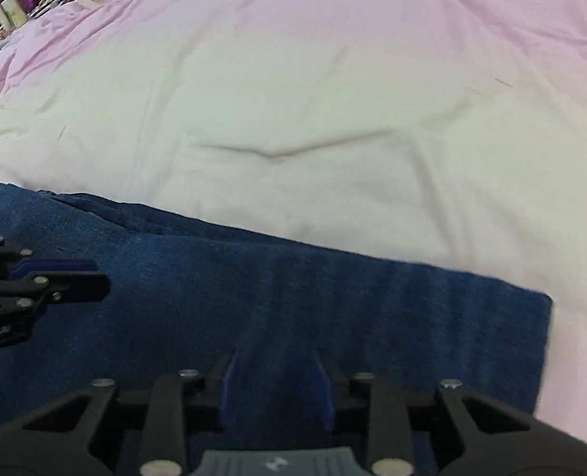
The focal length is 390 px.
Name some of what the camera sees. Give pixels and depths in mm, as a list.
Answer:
- jeans [283,299]: 204 mm
- sheet [335,94]: 311 mm

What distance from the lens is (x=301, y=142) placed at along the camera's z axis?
0.292 metres

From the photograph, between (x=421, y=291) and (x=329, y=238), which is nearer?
(x=421, y=291)

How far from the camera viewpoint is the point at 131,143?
0.342 meters

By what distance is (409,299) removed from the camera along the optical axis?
0.191 metres

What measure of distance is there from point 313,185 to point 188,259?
100 mm

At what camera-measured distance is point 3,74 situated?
60.6 cm

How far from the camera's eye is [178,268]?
22.0 centimetres

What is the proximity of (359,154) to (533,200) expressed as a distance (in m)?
0.126

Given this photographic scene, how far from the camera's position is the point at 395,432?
0.068 metres

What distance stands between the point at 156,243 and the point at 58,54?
576mm

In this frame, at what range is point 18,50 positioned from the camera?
24.82 inches

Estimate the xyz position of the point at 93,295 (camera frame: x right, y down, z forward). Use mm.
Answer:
(-119, 33, 211)

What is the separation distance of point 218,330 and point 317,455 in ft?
0.490

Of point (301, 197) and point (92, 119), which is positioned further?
point (92, 119)

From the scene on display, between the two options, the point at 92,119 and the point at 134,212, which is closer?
the point at 134,212

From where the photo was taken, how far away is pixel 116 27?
52.7 cm

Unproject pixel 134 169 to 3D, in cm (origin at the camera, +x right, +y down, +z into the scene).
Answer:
(-13.8, -6.2, 32.1)
